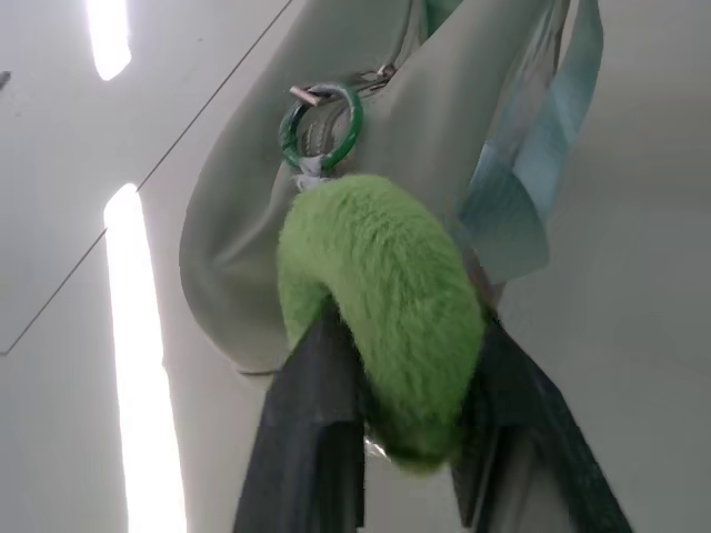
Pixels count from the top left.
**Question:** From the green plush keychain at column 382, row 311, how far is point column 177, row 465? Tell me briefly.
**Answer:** approx 19.9 centimeters

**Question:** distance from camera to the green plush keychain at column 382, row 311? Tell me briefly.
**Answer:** 6.4 centimeters.

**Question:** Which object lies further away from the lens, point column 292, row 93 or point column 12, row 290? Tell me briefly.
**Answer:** That would be point column 12, row 290.

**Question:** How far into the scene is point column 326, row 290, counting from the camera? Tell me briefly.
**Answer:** Estimated at 8.0 centimeters.

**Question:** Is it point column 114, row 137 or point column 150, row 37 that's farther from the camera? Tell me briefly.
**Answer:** It would be point column 150, row 37.

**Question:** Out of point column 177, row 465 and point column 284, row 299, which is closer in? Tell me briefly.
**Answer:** Point column 284, row 299, by the look of it.

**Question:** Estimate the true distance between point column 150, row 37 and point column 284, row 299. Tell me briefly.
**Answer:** The distance is about 41.6 centimeters.

